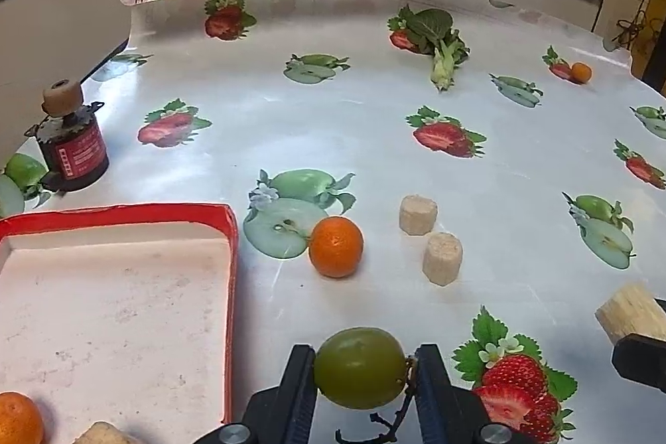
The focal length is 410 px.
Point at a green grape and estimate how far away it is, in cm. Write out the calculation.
Location: (361, 368)
Edge pixels: (316, 363), (406, 372)
Span in the image = √((406 − 316)² + (372 − 363)²) = 90 px
Actual span ≈ 2.7 cm
Depth = focal length × actual span ÷ span in the image = 410 × 2.7 ÷ 90 = 12.3 cm
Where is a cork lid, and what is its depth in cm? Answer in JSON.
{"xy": [62, 99], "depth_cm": 23.6}
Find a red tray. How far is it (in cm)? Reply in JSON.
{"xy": [232, 282], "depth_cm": 21.0}
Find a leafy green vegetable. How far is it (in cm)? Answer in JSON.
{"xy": [441, 50], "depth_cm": 48.4}
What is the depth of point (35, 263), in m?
0.23
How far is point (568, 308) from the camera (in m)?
0.26
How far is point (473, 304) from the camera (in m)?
0.26
